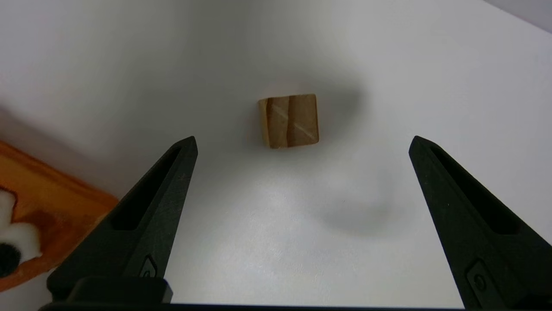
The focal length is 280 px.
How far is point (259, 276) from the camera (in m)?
0.18
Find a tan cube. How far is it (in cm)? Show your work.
Position in the image: (288, 111)
Endpoints: (286, 96), (291, 146)
Span in the image = √((291 − 286)² + (146 − 96)²) = 50 px
True span ≈ 2.6 cm
Distance from the camera = focal length × true span ÷ span in the image = 280 × 2.6 ÷ 50 = 14.6 cm
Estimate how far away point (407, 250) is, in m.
0.20
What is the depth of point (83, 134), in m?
0.14
